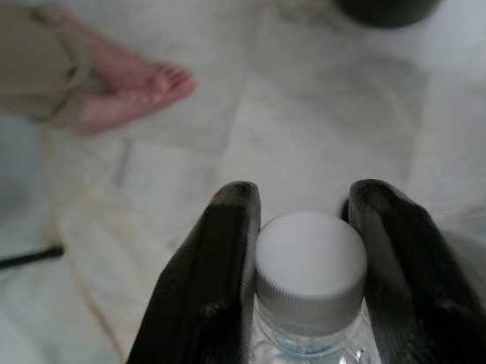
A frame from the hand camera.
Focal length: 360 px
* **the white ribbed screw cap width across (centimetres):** 2.4
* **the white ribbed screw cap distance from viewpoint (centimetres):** 7.9
